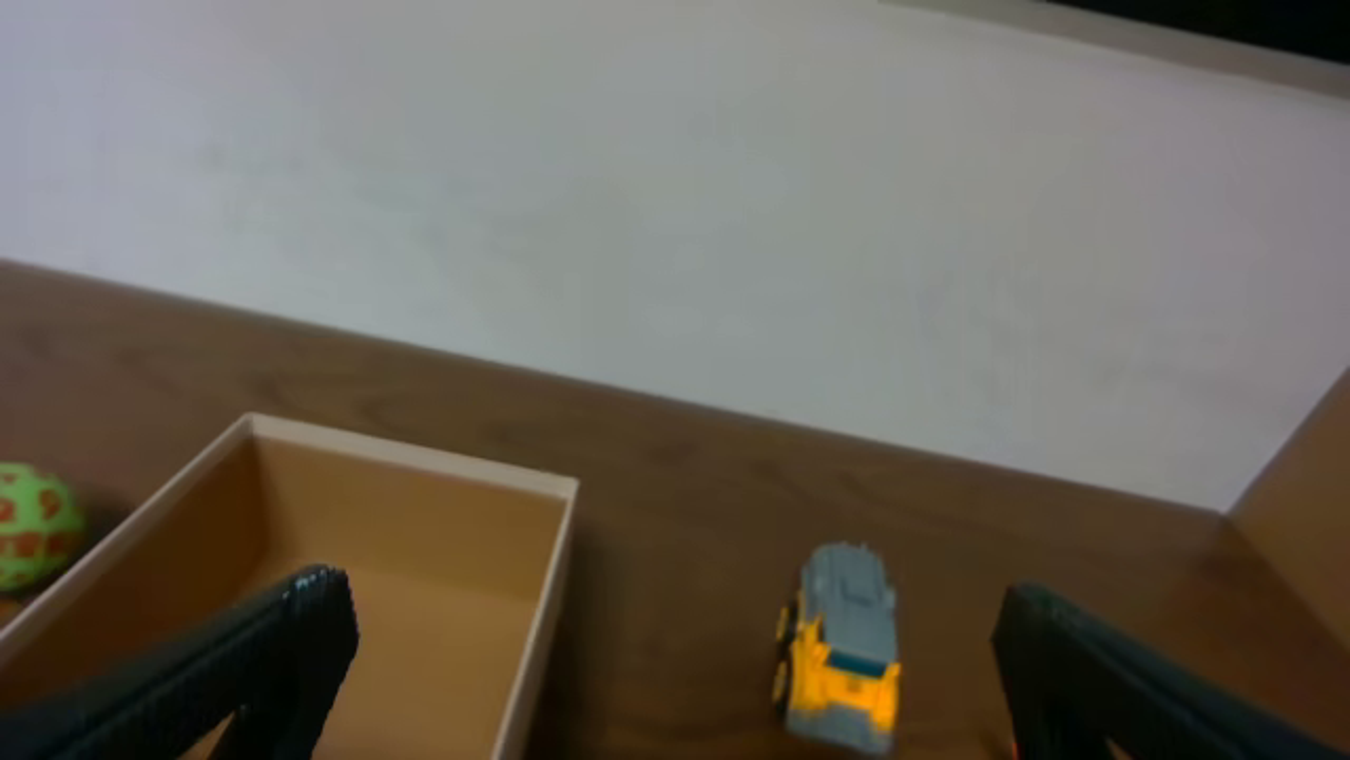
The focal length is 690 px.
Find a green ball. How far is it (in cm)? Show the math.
Location: (39, 514)
Edges: (43, 471), (43, 577)
Span in the image = 577 - 471 = 106 px
Real span ~ 5.4 cm
Depth = focal length * real span / span in the image = 690 * 5.4 / 106 = 35.2 cm
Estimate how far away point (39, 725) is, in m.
0.06
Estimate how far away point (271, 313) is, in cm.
62.9
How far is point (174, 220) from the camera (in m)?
0.59
